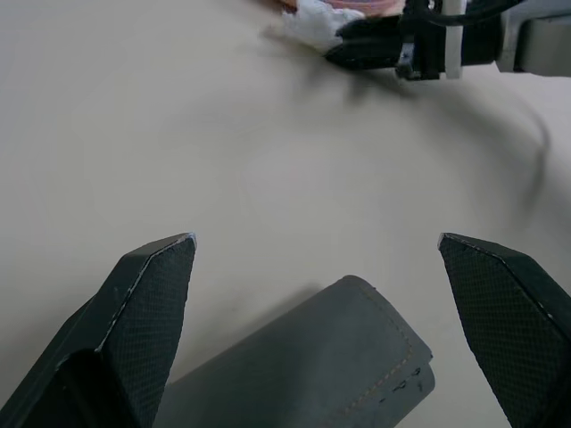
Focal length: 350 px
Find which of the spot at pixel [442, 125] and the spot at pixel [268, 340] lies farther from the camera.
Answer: spot at pixel [442, 125]
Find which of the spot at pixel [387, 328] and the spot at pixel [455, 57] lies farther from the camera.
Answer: spot at pixel [455, 57]
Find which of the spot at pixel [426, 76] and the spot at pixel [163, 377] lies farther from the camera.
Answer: spot at pixel [426, 76]
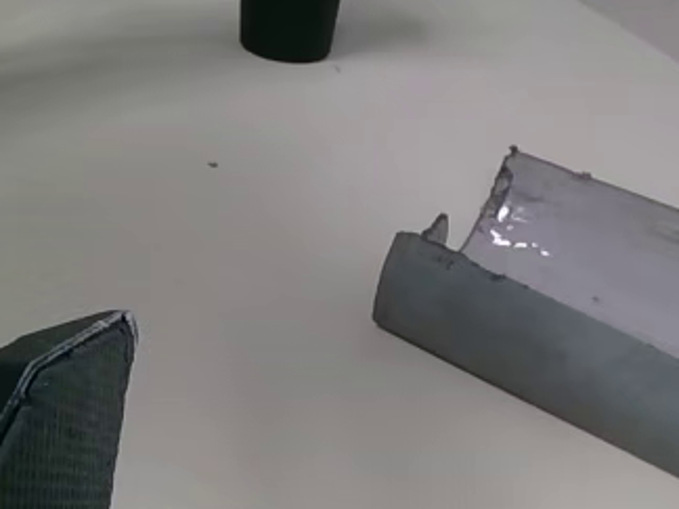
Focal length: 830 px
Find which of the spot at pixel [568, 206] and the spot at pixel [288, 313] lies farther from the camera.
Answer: spot at pixel [568, 206]
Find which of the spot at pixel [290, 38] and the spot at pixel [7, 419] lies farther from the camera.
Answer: spot at pixel [290, 38]
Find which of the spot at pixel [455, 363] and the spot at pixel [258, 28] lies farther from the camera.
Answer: spot at pixel [258, 28]
